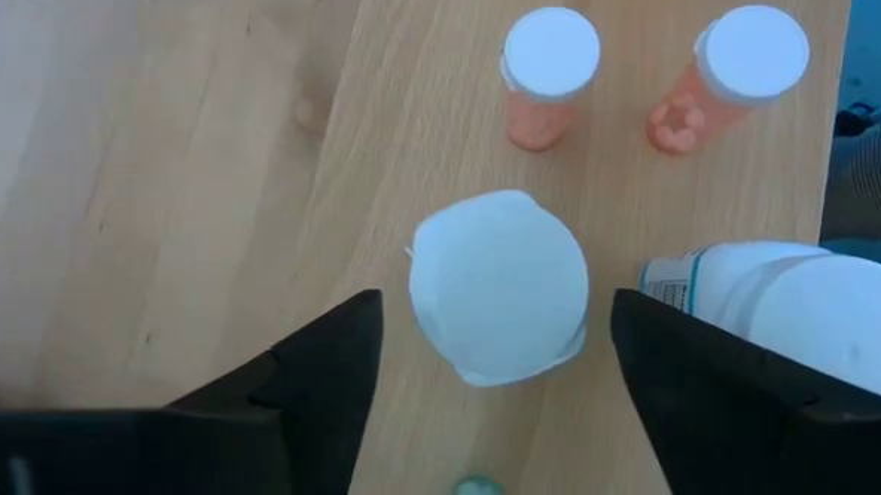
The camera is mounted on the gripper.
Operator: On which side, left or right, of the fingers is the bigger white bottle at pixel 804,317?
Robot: right
